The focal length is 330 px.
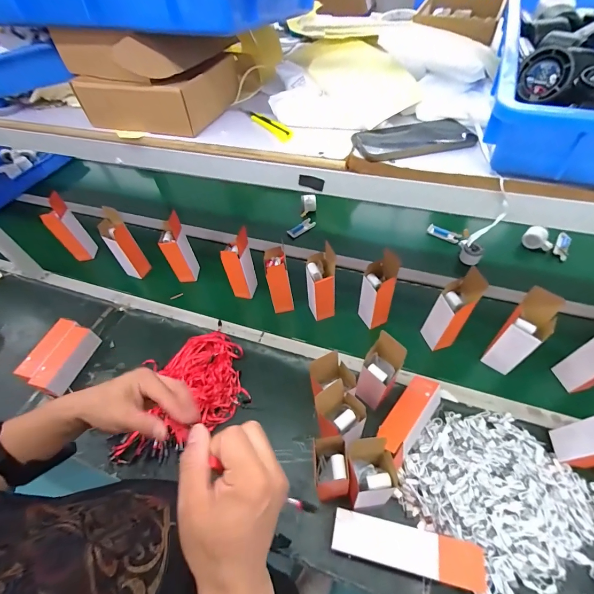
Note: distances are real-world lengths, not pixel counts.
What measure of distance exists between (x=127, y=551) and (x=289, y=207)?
53.58 inches

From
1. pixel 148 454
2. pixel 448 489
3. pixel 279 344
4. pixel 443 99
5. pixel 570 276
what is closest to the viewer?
pixel 443 99

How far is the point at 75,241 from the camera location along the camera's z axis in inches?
43.72

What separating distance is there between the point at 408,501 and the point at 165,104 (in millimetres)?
832

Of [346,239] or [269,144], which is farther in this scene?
[346,239]

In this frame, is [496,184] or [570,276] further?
[570,276]

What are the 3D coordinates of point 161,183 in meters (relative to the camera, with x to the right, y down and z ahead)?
(-0.682, -0.570, 1.632)

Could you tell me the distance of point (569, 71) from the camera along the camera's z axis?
36.4cm

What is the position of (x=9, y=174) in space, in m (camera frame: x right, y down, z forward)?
(-1.356, -0.579, 1.536)

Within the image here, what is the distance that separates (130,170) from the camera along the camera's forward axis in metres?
1.744

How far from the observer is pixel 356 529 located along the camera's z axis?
58.9 centimetres

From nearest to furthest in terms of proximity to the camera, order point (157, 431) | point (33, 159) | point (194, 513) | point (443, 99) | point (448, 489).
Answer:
point (194, 513) < point (157, 431) < point (443, 99) < point (448, 489) < point (33, 159)

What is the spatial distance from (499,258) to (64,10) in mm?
1255

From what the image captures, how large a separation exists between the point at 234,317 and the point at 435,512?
0.770 metres

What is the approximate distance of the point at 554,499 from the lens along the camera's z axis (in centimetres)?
60.1

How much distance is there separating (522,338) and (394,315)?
1.228 feet

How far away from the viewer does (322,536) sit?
63.7cm

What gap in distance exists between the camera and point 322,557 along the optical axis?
2.032 ft

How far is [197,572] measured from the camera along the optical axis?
24.3cm

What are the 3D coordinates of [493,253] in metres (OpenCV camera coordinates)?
(0.681, -0.151, 1.128)

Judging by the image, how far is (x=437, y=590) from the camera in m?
0.578

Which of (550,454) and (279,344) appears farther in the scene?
(279,344)

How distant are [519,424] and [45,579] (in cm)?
83.2
